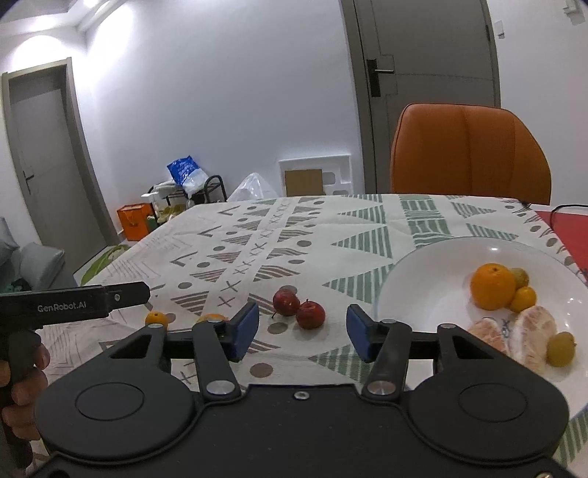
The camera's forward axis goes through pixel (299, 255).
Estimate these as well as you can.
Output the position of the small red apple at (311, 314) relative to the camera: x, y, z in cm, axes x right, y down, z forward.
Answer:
0.8, 6.0, 22.7
